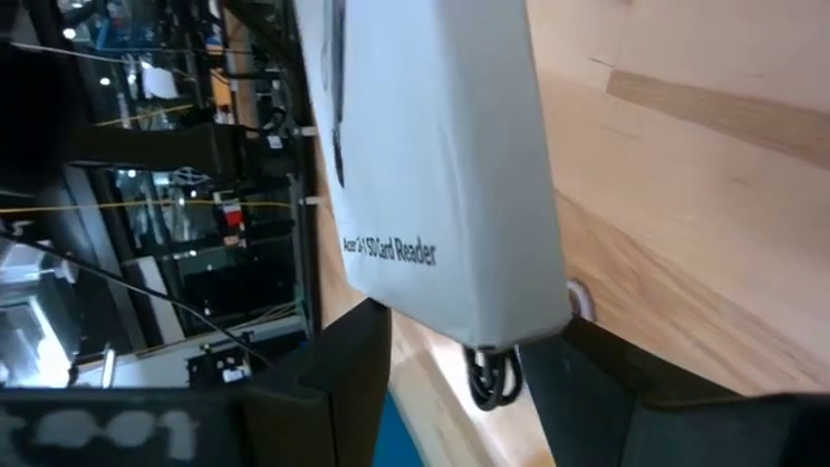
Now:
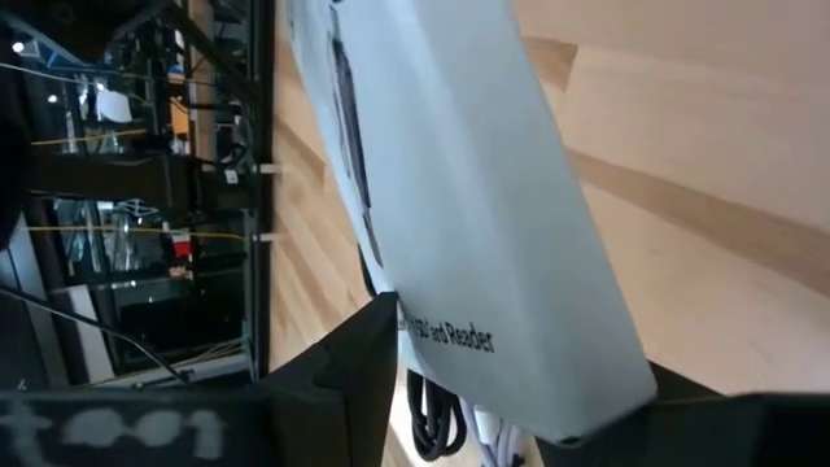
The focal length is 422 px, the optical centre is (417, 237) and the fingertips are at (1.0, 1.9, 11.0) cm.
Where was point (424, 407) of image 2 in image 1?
[479, 359]
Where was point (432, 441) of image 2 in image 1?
[488, 391]
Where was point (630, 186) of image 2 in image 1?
[700, 107]
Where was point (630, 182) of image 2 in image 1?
[699, 103]
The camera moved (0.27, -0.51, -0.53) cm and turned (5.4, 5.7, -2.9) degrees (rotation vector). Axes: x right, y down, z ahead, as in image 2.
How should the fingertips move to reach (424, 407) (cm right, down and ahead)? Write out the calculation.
Same point in image 1: (479, 359)
Lens distortion: small
Corrected for the turn = (479, 359) rotated by (-5.4, -5.7, 2.9) degrees = (431, 404)
Disparity in x = 431 - 424 = 7 px, too small to triangulate
Depth: about 23.1 cm
Right of the camera = (x - centre x) * depth / focal length = (424 - 417) * 23.1 / 422 = 0.4 cm
Down from the camera = (y - centre y) * depth / focal length = (407 - 237) * 23.1 / 422 = 9.3 cm
From the fingertips = (right, down, depth) - fingertips = (0.4, 9.3, 23.1) - (1.0, 1.9, 11.0) = (-0.6, 7.4, 12.1) cm
Would the fingertips close on that exact spot? no
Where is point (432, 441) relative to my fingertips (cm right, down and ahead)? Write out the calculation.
Same point in image 1: (488, 391)
Lens distortion: small
Corrected for the turn = (488, 391) rotated by (-5.4, -5.7, 2.9) degrees = (438, 438)
Disparity in x = 438 - 432 = 6 px, too small to triangulate
Depth: about 22.5 cm
Right of the camera = (x - centre x) * depth / focal length = (432 - 417) * 22.5 / 422 = 0.8 cm
Down from the camera = (y - centre y) * depth / focal length = (441 - 237) * 22.5 / 422 = 10.9 cm
From the fingertips = (right, down, depth) - fingertips = (0.8, 10.9, 22.5) - (1.0, 1.9, 11.0) = (-0.2, 9.0, 11.5) cm
Would the fingertips close on that exact spot? no
